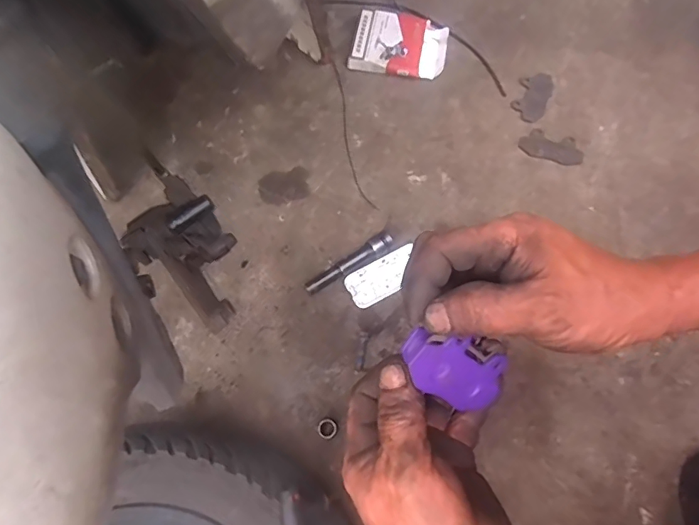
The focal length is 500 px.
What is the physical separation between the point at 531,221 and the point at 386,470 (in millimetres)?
142

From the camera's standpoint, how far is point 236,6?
0.269 meters

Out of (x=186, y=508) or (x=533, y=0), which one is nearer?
(x=186, y=508)

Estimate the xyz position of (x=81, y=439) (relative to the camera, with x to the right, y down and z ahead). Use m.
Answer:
(-0.091, 0.060, 0.168)

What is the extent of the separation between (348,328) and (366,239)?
4.21 inches

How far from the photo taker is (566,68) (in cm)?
64.9

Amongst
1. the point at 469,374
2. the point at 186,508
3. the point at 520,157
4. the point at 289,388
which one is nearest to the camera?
the point at 469,374

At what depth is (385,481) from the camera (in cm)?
23.9

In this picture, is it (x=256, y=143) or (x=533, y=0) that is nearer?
(x=256, y=143)

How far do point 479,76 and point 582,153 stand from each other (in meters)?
0.167

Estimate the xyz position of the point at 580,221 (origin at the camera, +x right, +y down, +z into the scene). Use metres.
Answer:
(0.263, -0.046, 0.567)

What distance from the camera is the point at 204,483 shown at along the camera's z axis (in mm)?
403

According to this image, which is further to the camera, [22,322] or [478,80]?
[478,80]

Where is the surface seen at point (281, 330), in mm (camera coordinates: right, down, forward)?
(-73, 73, 533)

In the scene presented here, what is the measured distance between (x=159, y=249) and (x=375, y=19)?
1.537ft

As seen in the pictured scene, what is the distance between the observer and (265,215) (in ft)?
1.918

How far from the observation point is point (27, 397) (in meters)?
0.146

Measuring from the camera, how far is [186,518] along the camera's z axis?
40.4 centimetres

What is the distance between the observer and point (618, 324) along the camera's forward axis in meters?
0.237

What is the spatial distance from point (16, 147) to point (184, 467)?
12.28 inches

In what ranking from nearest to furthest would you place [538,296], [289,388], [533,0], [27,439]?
1. [27,439]
2. [538,296]
3. [289,388]
4. [533,0]

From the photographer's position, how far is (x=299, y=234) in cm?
57.6

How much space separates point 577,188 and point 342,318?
320mm
